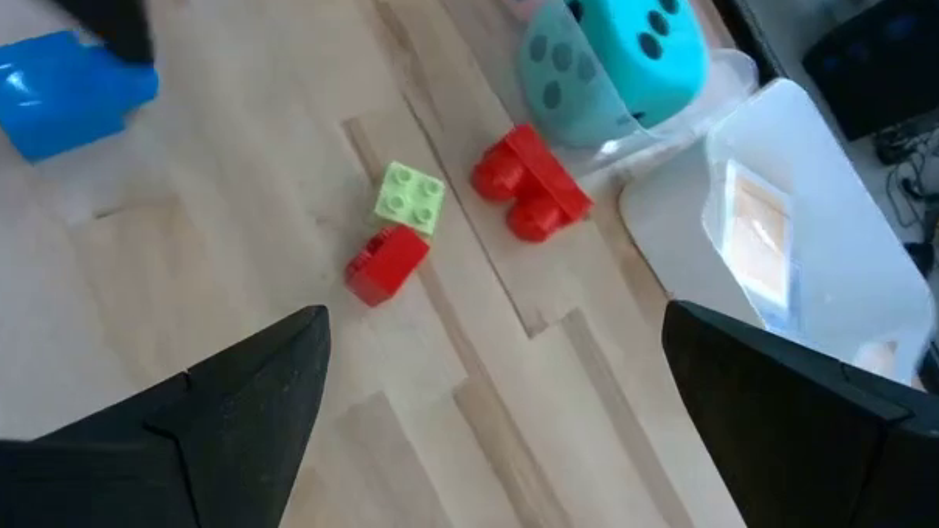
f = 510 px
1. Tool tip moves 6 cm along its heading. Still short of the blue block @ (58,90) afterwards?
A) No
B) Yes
B
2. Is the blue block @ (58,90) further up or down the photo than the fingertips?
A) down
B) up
B
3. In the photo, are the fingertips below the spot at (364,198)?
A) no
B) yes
B
